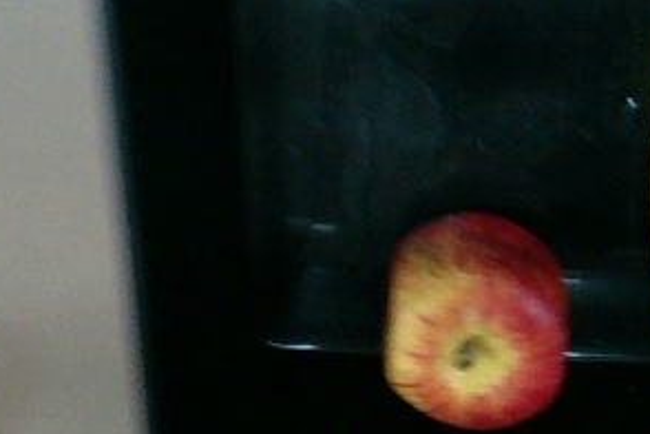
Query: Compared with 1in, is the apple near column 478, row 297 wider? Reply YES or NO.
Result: YES
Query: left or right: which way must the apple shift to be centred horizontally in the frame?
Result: left
